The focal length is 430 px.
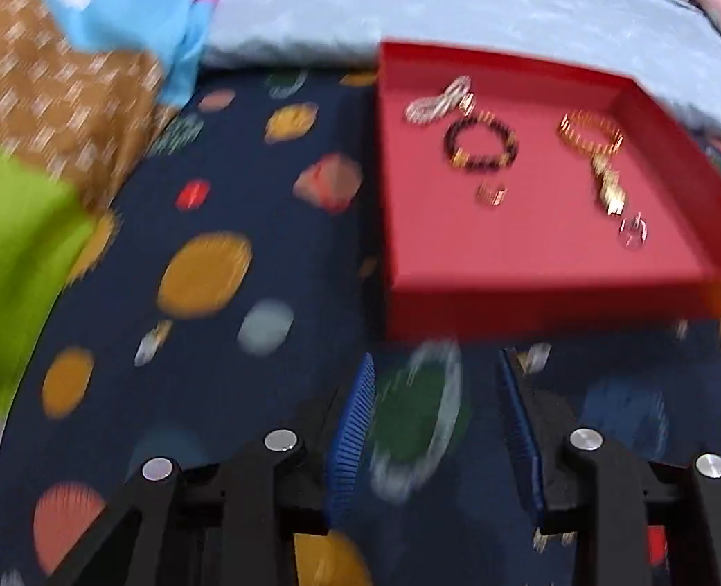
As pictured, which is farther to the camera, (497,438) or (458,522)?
(497,438)

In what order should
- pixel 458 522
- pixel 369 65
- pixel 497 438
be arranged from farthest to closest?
pixel 369 65 > pixel 497 438 > pixel 458 522

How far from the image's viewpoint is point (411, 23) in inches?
13.73

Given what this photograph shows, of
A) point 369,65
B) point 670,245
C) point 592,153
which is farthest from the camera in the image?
point 369,65

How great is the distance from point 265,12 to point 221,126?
5.84 inches

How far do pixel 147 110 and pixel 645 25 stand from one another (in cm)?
76.9

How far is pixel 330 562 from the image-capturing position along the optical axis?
14.0 cm

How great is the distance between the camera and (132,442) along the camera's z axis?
0.163 meters

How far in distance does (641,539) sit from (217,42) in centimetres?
41.4

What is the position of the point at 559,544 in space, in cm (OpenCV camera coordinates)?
(7.6, 10.7, 14.0)

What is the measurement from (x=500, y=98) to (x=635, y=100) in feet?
0.428

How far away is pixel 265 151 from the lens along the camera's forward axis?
282 millimetres

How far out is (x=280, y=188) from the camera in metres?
0.258

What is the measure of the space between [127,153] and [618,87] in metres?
0.421

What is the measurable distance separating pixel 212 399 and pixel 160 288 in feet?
0.236

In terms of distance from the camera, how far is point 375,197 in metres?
0.252

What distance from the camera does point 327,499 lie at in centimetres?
7.2

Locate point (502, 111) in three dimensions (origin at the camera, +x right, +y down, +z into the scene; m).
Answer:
(0.116, -0.152, 0.320)

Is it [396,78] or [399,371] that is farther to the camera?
[396,78]

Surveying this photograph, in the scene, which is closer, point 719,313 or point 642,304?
point 642,304

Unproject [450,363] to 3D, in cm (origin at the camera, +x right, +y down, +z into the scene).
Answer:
(4.0, 3.3, 19.0)

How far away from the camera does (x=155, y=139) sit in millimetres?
296

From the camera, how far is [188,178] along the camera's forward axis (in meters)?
0.266
